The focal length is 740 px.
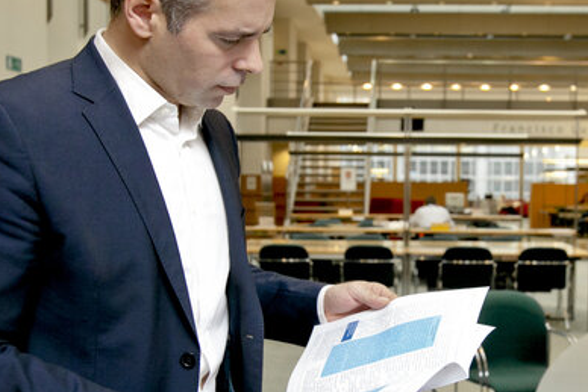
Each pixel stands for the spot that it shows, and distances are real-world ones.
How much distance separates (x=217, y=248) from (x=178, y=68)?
0.29m

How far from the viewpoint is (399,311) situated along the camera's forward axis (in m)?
1.14

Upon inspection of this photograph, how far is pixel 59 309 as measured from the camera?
1.01 metres

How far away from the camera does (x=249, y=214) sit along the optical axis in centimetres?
1222

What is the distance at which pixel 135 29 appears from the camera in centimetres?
108

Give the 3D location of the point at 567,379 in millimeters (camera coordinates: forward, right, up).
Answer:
(2319, 902, -606)

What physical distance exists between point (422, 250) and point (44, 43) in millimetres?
4052

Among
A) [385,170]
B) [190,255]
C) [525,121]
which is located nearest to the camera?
[190,255]

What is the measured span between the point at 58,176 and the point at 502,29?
1679 cm

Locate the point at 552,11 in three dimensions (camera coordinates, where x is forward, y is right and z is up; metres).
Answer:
(16.31, 5.84, 4.18)

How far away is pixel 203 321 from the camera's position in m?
1.16

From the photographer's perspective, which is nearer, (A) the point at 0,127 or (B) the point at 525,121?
(A) the point at 0,127

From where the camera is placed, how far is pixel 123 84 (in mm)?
1143

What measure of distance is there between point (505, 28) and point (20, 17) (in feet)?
40.3

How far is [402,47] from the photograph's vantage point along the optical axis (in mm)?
18012

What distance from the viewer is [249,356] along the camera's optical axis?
1201 mm

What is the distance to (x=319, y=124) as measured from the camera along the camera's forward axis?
17.1 meters

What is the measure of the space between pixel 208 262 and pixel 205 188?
0.14 m

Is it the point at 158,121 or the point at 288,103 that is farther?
the point at 288,103

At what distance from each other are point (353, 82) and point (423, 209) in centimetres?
1569

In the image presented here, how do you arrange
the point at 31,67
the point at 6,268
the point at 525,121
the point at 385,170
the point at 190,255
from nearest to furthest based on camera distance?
the point at 6,268, the point at 190,255, the point at 31,67, the point at 525,121, the point at 385,170

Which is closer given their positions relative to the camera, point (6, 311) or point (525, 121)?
point (6, 311)

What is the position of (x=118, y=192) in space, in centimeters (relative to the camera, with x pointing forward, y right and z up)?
(105, -24, 0)
